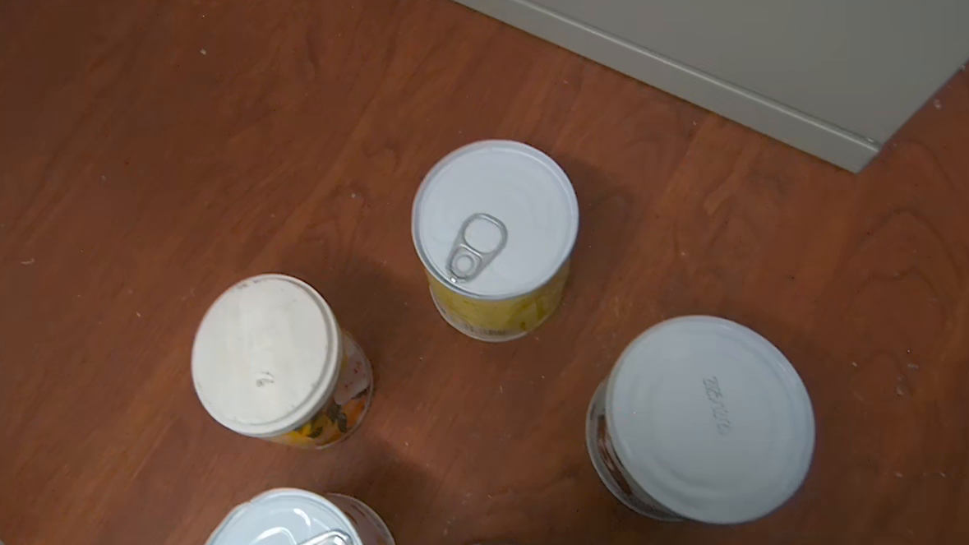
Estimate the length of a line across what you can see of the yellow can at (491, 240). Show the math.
True span ≈ 7.2 cm
Opposite edges: (415, 240), (575, 240)
Span in pixels = 575 - 415 = 160 px
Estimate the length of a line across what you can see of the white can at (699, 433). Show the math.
True span ≈ 7.5 cm
Opposite edges: (694, 520), (708, 316)
Span in pixels = sqrt((708 - 694)^2 + (520 - 316)^2) = 204 px
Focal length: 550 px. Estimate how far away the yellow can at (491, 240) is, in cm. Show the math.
Depth = focal length * true span / span in pixels = 550 * 7.2 / 160 = 24.8 cm
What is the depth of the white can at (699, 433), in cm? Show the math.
Depth = focal length * true span / span in pixels = 550 * 7.5 / 204 = 20.2 cm
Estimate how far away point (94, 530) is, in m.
0.306
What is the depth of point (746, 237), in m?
0.294
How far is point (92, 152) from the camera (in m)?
0.381
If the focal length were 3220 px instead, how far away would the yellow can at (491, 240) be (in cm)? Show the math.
Depth = focal length * true span / span in pixels = 3220 * 7.2 / 160 = 144.9 cm
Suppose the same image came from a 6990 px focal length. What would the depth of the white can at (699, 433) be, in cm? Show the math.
Depth = focal length * true span / span in pixels = 6990 * 7.5 / 204 = 257.0 cm
